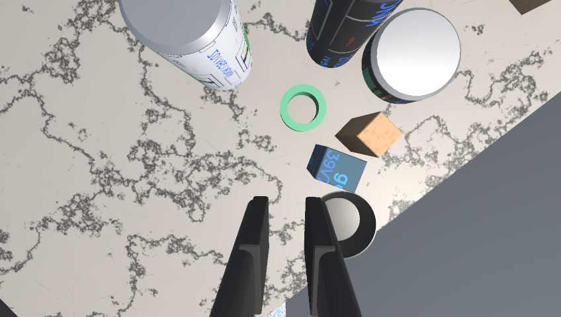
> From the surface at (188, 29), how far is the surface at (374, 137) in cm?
14.6
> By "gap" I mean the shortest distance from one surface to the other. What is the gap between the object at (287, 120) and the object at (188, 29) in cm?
4.3
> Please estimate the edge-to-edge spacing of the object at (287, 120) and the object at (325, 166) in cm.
1.7
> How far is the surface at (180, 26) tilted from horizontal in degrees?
0
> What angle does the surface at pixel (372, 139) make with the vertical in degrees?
90
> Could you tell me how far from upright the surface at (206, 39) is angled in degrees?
44
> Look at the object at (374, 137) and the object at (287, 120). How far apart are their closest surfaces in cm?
2.2
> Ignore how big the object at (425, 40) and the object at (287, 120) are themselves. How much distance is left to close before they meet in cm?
4.9
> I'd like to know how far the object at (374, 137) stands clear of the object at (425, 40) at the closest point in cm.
3.4
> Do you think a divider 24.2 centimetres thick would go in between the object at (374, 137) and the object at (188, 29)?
no
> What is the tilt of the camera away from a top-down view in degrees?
5
